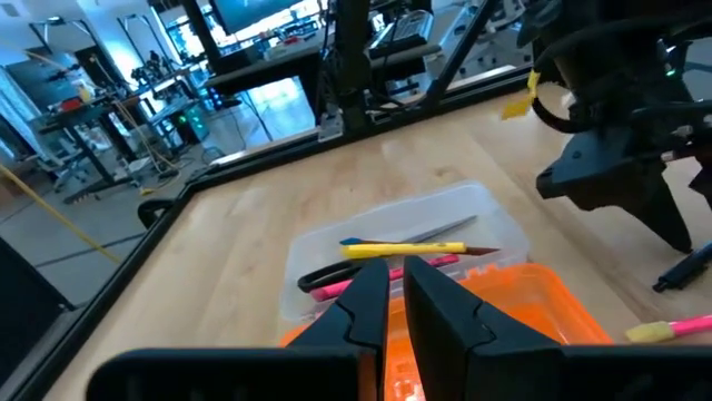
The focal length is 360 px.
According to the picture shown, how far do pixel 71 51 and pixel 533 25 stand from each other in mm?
5200

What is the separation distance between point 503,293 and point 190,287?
37.5 cm

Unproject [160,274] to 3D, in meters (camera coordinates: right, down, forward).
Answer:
(-0.285, 0.101, 0.515)

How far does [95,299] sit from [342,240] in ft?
1.17

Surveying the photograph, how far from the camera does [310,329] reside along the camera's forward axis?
65 millimetres

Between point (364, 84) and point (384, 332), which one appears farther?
point (364, 84)

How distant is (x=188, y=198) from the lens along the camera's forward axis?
0.73 m

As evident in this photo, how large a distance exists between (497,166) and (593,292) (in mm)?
228

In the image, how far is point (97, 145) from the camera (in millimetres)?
4203

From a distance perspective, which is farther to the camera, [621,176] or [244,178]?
[244,178]

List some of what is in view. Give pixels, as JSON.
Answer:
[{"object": "yellow pencil", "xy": [406, 250]}]

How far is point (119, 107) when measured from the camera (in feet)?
12.70

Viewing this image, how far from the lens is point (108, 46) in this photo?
13.491ft

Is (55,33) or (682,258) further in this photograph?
(55,33)

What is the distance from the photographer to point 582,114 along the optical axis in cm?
26.3

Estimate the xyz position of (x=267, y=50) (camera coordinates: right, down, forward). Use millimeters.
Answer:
(-316, -531, 1240)

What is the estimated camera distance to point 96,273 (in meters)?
2.63

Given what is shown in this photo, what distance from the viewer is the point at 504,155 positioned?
1.605ft
